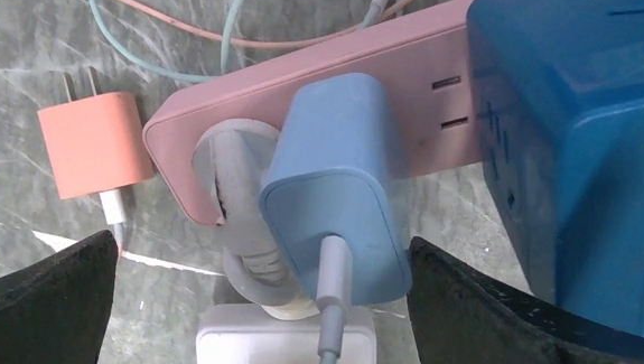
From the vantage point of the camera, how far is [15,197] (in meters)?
0.236

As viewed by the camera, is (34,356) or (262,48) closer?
(34,356)

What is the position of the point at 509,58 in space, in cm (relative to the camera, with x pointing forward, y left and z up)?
(9.2, -3.4, 2.3)

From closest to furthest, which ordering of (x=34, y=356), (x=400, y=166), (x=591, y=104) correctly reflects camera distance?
(x=591, y=104) < (x=34, y=356) < (x=400, y=166)

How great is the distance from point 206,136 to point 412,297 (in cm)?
7.7

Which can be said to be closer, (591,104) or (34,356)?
(591,104)

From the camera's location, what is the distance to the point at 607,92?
7.2cm

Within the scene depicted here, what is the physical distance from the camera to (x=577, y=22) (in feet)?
0.294

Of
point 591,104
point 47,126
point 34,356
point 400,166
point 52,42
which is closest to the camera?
point 591,104

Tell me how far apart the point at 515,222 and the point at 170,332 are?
0.197 meters

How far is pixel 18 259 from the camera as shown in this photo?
239 millimetres

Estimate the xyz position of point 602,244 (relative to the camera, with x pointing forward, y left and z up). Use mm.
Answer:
(83, -46, -10)

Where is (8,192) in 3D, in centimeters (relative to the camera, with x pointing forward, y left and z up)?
(23.5, 16.2, -0.5)

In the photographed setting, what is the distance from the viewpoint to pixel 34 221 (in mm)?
237

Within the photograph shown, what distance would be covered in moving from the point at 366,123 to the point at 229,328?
138mm

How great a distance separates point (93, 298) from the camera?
0.123 metres

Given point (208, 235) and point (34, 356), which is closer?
point (34, 356)

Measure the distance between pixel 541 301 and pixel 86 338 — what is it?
0.107 meters

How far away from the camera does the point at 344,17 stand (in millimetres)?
231

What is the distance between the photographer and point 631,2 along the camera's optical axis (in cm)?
8.9

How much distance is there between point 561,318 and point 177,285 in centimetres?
19.6

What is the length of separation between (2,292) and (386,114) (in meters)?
0.095

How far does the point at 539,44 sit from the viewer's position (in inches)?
3.47
